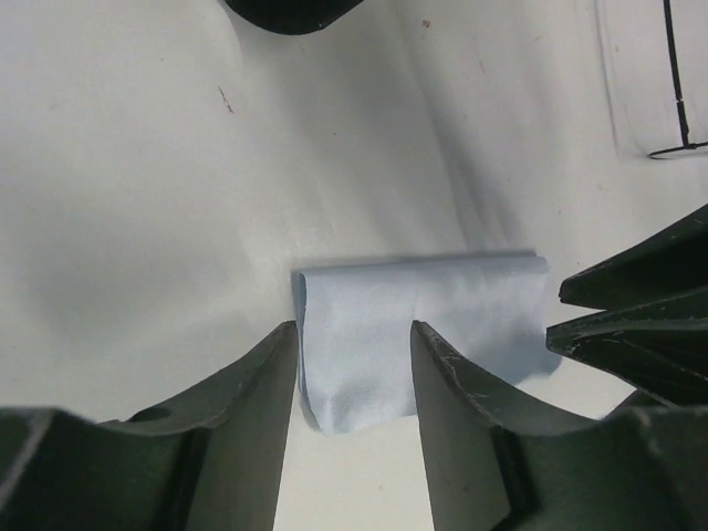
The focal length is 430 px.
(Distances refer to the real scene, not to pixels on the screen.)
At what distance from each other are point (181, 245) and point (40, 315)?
4.9 cm

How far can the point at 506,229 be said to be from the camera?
0.747 feet

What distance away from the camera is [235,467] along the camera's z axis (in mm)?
73

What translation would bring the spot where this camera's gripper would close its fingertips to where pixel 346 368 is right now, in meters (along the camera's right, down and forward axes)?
(-0.003, 0.025, 0.038)

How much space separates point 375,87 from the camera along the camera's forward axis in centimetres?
19.1

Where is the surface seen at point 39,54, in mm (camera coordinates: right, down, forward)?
(-102, -68, 137)

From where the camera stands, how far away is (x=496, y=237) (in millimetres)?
225

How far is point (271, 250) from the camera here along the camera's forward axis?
0.17 metres

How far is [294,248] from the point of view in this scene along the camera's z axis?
17.6cm

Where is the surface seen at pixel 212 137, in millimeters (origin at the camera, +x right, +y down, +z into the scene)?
(-54, -49, 161)

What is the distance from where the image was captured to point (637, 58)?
275 millimetres

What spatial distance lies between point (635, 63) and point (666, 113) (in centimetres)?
4.4

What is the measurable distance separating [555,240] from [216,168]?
187mm

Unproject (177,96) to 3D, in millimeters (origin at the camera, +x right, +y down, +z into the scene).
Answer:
(-65, -62, 155)

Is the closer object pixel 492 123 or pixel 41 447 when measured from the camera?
pixel 41 447

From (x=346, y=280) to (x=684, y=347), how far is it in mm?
129

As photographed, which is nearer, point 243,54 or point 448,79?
point 243,54

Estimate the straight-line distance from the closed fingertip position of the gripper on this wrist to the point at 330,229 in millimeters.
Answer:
49

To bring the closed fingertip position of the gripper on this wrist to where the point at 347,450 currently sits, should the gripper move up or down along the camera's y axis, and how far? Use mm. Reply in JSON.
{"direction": "down", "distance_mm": 62}

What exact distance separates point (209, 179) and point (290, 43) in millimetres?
65

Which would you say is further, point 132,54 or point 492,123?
point 492,123

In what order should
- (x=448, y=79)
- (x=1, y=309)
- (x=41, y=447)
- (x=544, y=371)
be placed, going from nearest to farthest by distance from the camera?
(x=41, y=447) < (x=1, y=309) < (x=448, y=79) < (x=544, y=371)

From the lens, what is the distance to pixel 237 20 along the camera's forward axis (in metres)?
0.16

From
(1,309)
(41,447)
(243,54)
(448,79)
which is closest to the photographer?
(41,447)

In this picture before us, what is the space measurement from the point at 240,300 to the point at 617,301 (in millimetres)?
169

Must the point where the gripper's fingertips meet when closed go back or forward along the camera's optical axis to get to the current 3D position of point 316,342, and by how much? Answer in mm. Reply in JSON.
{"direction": "forward", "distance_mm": 31}

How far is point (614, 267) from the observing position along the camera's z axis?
18.7cm
